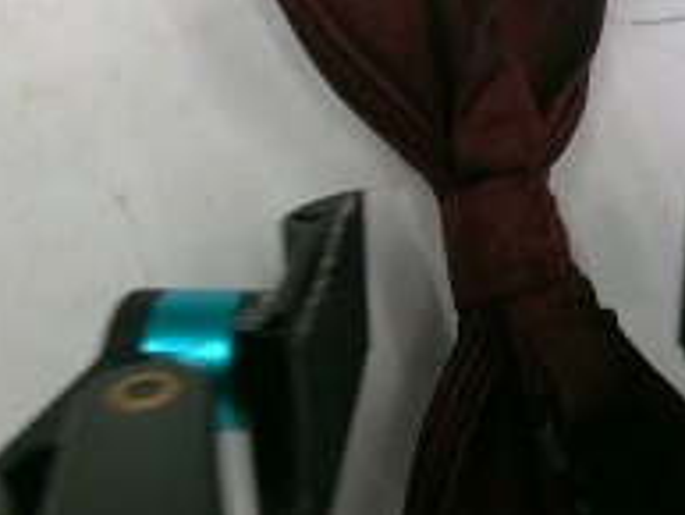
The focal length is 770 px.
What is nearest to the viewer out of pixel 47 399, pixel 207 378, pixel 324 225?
pixel 207 378

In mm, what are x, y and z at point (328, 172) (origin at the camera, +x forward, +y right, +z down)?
(120, -2, -13)

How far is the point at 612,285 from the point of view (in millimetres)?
113

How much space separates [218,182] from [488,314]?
0.156 ft

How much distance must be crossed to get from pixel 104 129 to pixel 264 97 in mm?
25

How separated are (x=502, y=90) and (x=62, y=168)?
0.222 feet

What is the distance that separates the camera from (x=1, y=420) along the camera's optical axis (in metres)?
0.12

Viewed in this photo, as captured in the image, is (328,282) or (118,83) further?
(118,83)

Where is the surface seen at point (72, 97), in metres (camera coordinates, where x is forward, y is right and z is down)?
(0.124, -0.041, -0.025)

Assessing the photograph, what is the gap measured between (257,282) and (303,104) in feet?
0.09

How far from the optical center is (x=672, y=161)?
0.12 meters

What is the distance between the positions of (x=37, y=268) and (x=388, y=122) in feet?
0.19

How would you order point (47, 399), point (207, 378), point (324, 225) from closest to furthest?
point (207, 378) < point (324, 225) < point (47, 399)

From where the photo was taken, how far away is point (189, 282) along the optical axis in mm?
118

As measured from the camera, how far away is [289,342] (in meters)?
0.07

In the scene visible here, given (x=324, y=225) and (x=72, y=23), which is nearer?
(x=324, y=225)

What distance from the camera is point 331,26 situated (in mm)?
103

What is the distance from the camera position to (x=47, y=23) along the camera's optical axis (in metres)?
0.13

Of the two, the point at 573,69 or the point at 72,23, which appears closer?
the point at 573,69

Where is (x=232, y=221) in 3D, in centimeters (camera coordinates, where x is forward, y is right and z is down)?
(11.9, -1.6, -0.5)

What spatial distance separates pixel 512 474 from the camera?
94 mm

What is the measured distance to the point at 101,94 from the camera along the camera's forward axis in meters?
0.12

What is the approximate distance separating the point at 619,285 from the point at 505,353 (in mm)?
30
